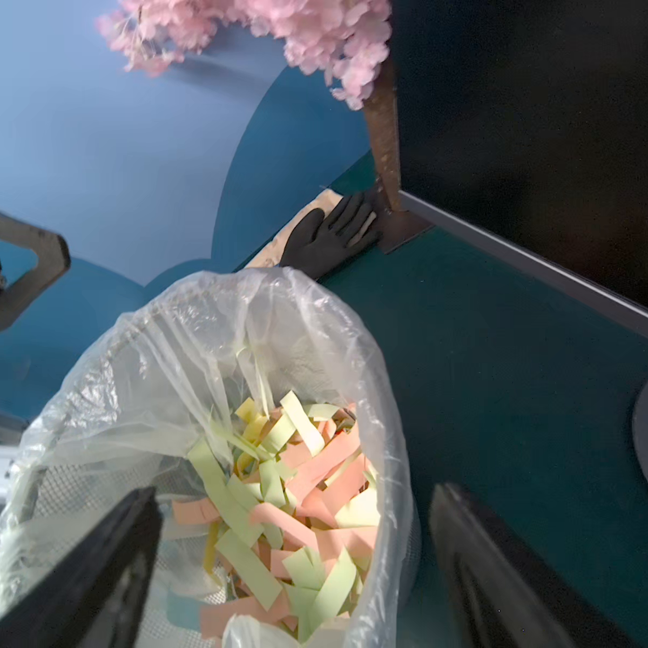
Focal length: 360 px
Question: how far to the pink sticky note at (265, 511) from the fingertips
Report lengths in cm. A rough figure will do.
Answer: 26cm

